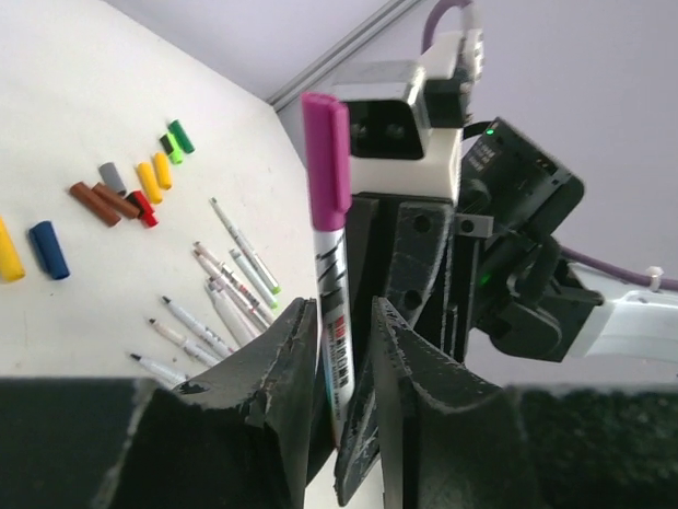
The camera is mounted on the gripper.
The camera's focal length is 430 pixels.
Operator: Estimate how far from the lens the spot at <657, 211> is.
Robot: 658mm
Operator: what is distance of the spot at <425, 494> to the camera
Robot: 61mm
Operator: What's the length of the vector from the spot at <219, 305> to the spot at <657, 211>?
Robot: 671mm
